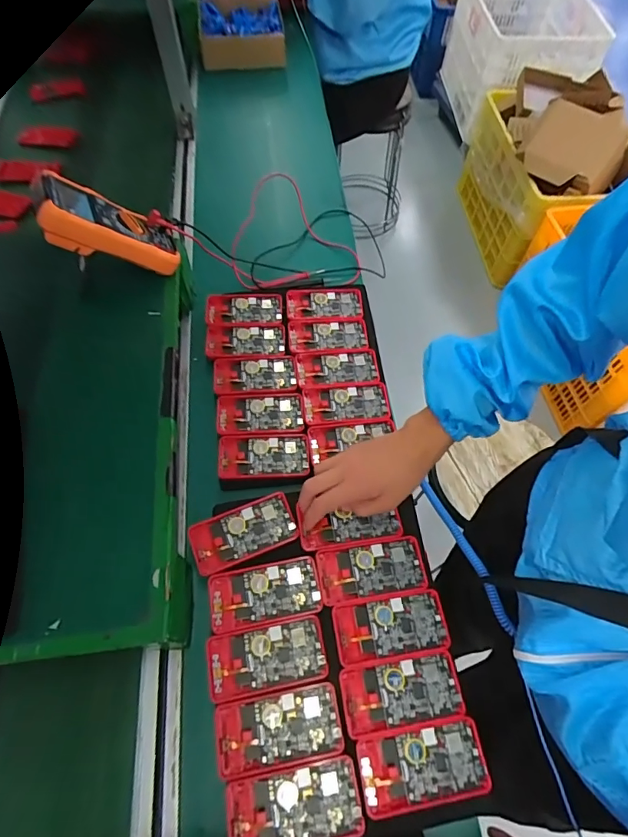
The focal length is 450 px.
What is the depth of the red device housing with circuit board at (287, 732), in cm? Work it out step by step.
Edges: (215, 745), (340, 717)
Physical size ≈ 12.9 cm
Apparent size = √((340 − 215)² + (745 − 717)²) = 128 px
Distance from the camera = focal length × physical size ÷ apparent size = 450 × 12.9 ÷ 128 = 45.4 cm
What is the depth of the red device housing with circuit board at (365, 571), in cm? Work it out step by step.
Edges: (319, 580), (423, 559)
Physical size ≈ 12.4 cm
Apparent size = √((423 − 319)² + (580 − 559)²) = 106 px
Distance from the camera = focal length × physical size ÷ apparent size = 450 × 12.4 ÷ 106 = 52.6 cm
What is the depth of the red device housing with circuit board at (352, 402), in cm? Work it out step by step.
Edges: (303, 408), (388, 399)
Physical size ≈ 12.6 cm
Apparent size = √((388 − 303)² + (408 − 399)²) = 85 px
Distance from the camera = focal length × physical size ÷ apparent size = 450 × 12.6 ÷ 85 = 66.7 cm
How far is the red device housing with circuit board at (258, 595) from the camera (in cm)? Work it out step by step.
Edges: (209, 605), (318, 581)
Physical size ≈ 12.7 cm
Apparent size = √((318 − 209)² + (605 − 581)²) = 112 px
Distance from the camera = focal length × physical size ÷ apparent size = 450 × 12.7 ÷ 112 = 51.0 cm
